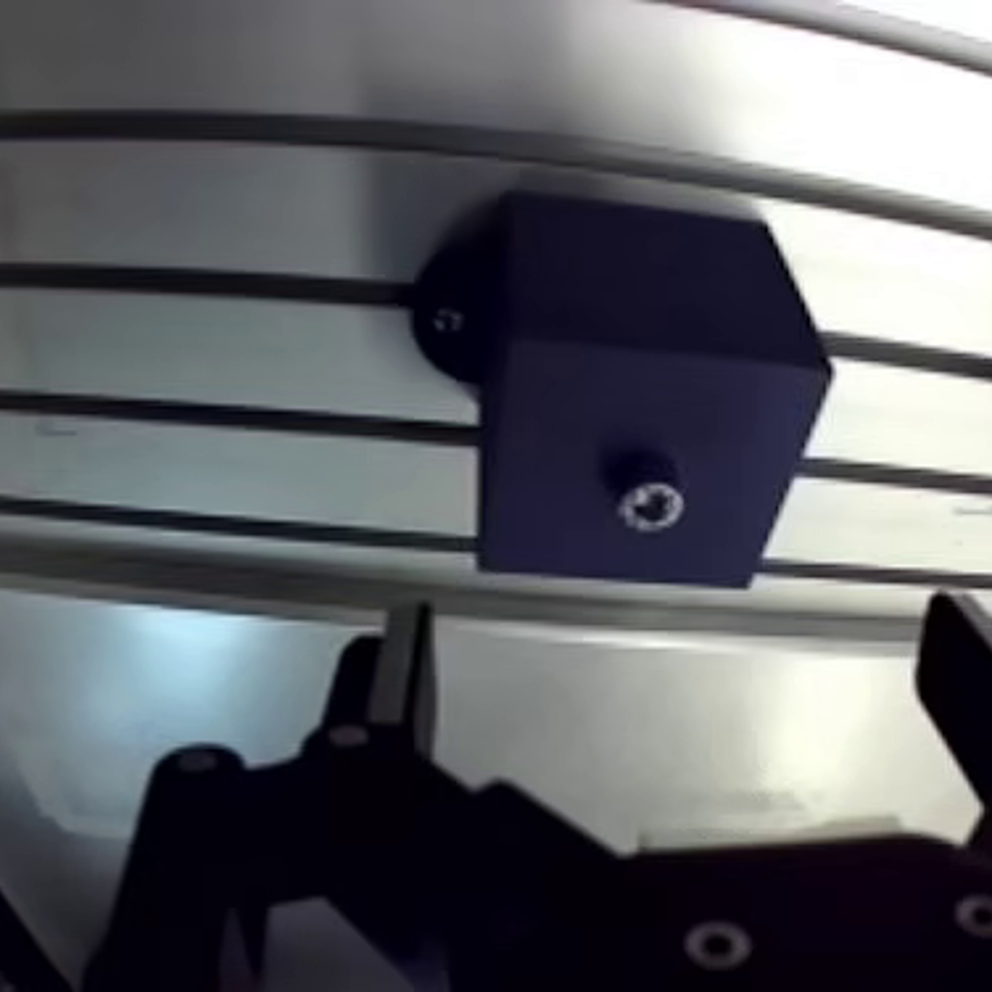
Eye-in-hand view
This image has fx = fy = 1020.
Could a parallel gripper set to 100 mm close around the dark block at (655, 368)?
Yes

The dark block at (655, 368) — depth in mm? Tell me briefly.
Roughly 219 mm from the viewpoint.

